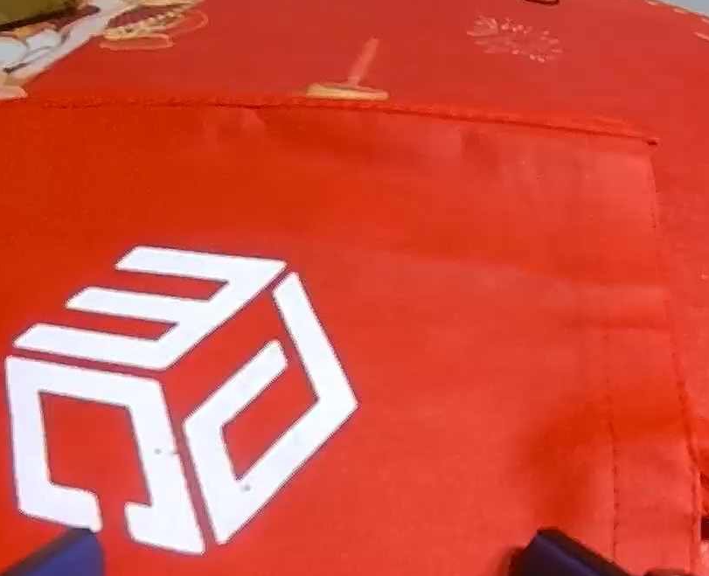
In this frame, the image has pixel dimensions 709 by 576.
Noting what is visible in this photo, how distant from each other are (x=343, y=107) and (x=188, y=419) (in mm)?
159

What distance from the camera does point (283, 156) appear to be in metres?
0.26

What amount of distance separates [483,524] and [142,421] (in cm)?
9.6

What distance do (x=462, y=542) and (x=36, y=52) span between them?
15.33 inches

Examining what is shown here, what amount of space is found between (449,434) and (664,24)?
0.46 meters

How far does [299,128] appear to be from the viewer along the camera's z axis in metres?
0.27

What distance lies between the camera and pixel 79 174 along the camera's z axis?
24.8 centimetres

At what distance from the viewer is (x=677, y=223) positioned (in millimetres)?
261

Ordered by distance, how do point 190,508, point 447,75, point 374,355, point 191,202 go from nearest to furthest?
point 190,508
point 374,355
point 191,202
point 447,75

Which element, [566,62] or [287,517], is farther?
[566,62]

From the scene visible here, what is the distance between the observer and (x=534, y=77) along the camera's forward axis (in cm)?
35.2

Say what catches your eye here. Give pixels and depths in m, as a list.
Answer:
- white cube logo [180,401]: 0.176 m
- shopping bag [394,279]: 0.215 m

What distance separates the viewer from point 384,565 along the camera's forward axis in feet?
0.48

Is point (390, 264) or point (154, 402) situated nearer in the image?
point (154, 402)

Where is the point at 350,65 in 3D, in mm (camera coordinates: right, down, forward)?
(-1, -122, 343)

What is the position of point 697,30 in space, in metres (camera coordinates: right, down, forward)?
(0.296, -0.234, 0.480)

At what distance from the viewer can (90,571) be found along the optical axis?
0.378ft

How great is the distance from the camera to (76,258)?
0.22 m
